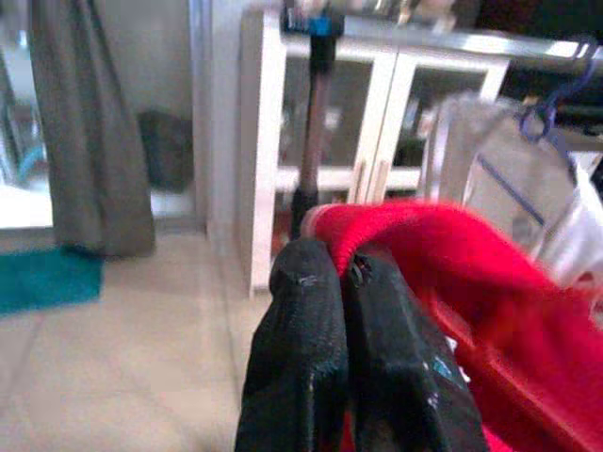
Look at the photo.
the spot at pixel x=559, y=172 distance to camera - 17.6 in.
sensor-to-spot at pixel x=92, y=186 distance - 44.5 in.
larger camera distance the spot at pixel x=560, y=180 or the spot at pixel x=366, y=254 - The spot at pixel x=560, y=180.
